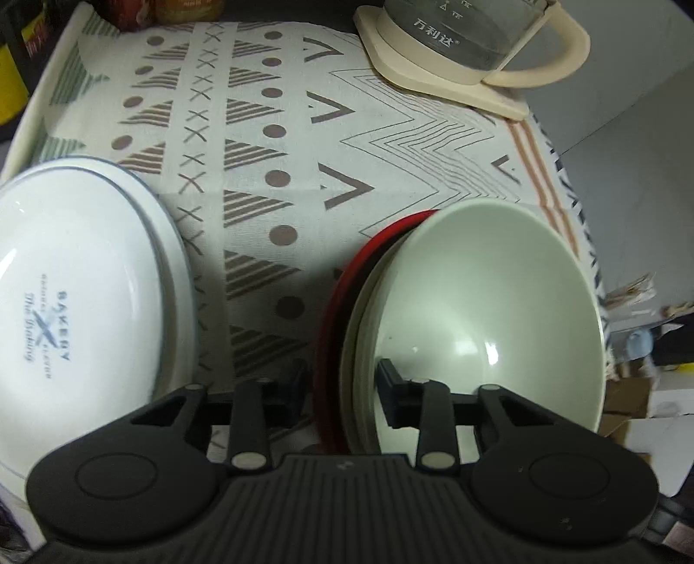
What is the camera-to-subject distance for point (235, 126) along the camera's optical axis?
0.22 meters

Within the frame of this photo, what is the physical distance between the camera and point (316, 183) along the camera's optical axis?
22.4 cm

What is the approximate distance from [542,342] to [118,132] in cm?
33.7

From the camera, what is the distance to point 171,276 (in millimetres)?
139

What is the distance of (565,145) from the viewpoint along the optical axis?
76.2 centimetres

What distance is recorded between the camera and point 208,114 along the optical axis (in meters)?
0.21

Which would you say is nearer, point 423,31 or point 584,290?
point 584,290

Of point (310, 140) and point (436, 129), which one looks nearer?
point (310, 140)

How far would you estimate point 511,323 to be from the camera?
0.18m

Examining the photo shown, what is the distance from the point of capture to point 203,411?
0.280 ft

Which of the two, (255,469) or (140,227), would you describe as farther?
(140,227)

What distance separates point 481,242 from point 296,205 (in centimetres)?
12.3

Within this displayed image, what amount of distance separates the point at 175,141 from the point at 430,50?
0.25 m

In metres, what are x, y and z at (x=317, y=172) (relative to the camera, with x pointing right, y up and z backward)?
(-0.020, 0.087, -0.227)

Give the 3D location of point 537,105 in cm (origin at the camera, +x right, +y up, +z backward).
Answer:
(46.2, 44.0, -57.8)

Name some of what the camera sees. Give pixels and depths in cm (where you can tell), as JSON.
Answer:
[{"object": "white plate", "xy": [78, 282], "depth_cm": 14.7}, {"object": "pale green bowl", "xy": [498, 295], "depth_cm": 17.8}, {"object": "red plate", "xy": [342, 290]}]

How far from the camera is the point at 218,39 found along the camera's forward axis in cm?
23.1

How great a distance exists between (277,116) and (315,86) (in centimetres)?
5.4
